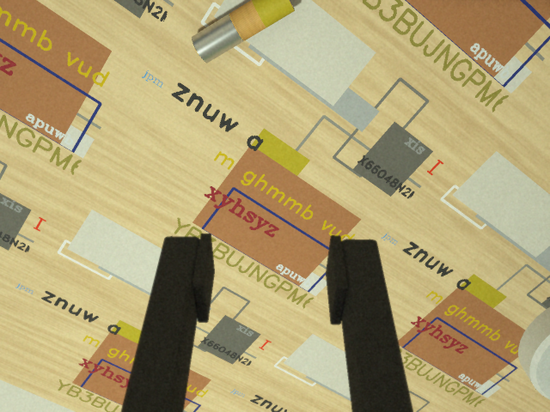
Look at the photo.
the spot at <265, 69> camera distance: 9.8 inches
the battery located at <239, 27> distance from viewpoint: 8.9 inches
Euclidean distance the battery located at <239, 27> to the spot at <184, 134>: 2.7 inches
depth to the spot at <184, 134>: 10.4 inches
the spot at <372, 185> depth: 11.1 inches
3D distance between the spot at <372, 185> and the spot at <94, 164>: 6.3 inches
